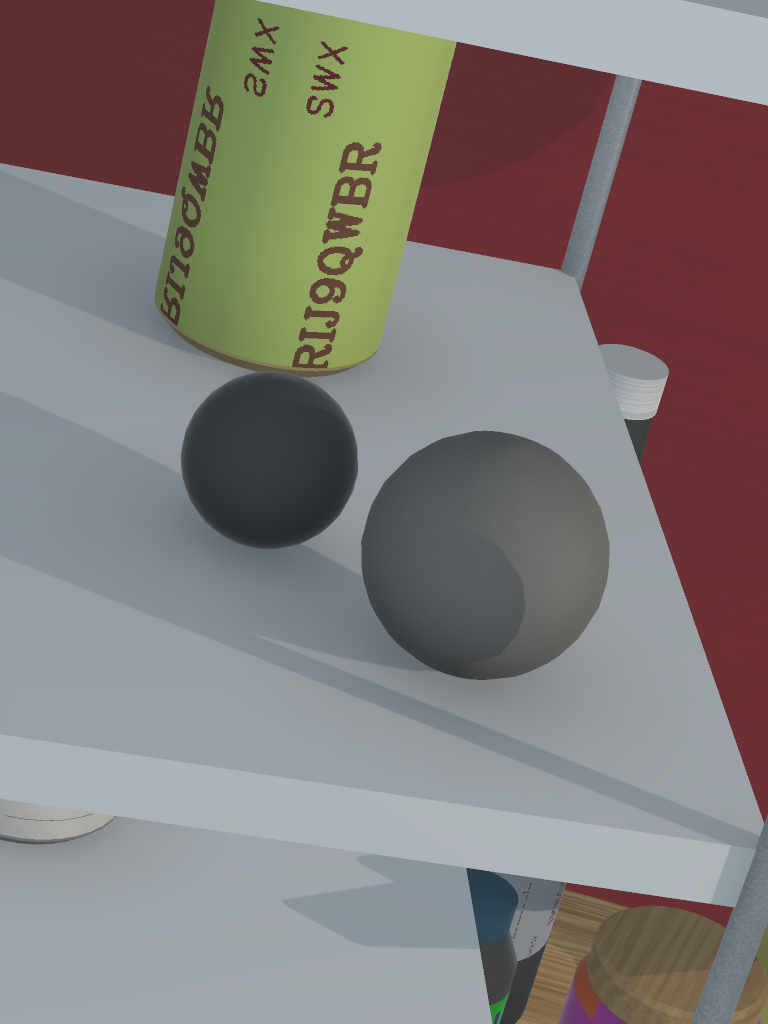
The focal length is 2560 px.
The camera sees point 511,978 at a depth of 1009mm.
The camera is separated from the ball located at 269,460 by 597mm.
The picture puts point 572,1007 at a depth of 902mm.
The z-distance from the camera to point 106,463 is 644mm.
